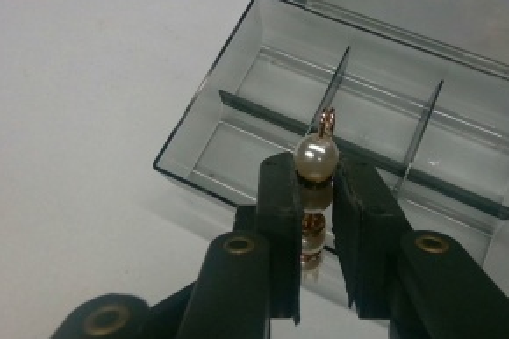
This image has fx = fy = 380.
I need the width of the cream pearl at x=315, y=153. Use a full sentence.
The estimated width of the cream pearl at x=315, y=153 is 1.2 cm.
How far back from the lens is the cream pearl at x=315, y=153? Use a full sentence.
The camera is separated from the cream pearl at x=315, y=153 by 10.0 cm.
